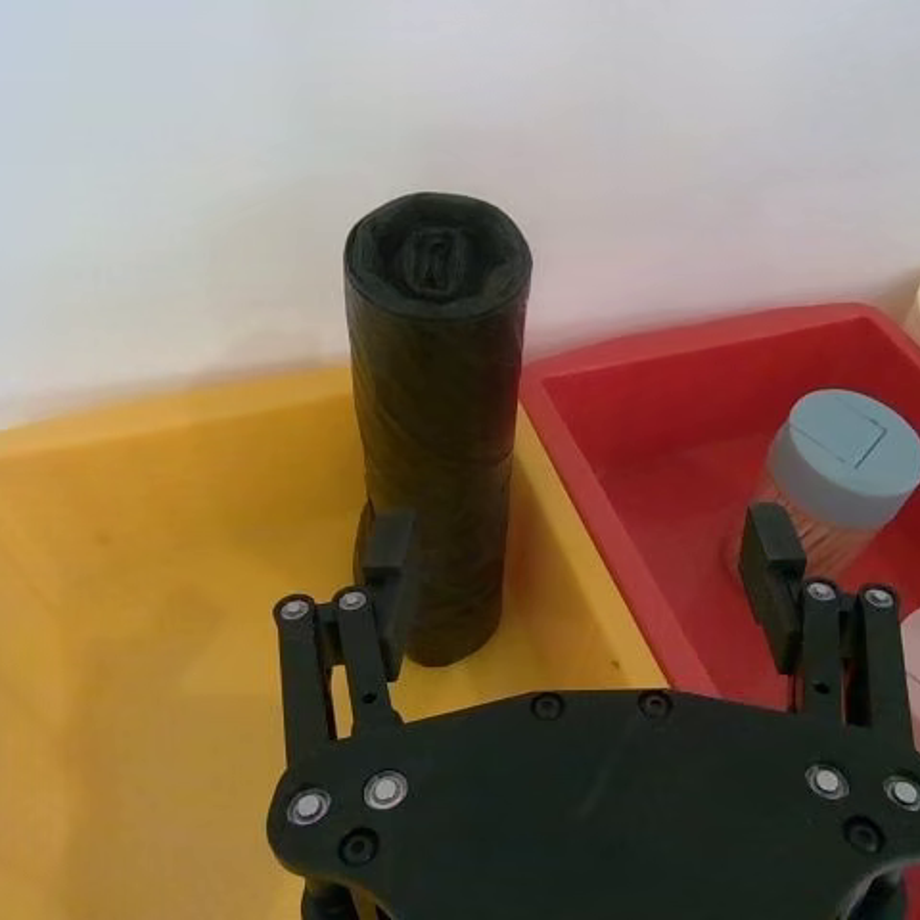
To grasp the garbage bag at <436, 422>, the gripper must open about 4.2 centimetres.
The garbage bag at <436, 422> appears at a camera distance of 18.5 centimetres.
